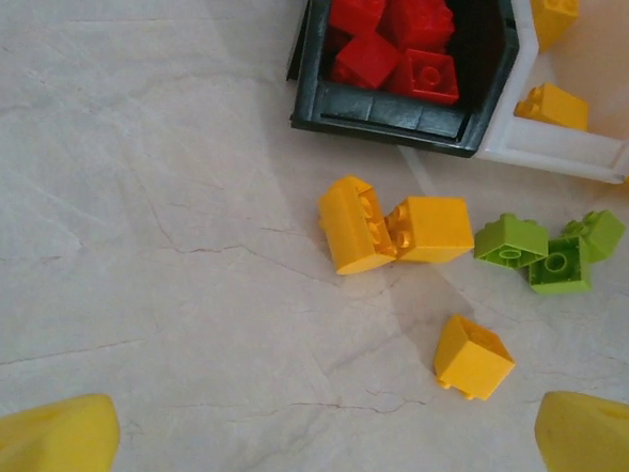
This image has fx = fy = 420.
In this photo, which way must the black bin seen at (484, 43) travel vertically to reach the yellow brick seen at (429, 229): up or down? down
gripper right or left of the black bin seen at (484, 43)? left
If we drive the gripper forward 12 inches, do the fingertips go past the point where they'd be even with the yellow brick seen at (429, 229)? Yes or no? yes
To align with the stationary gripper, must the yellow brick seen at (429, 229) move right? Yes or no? no
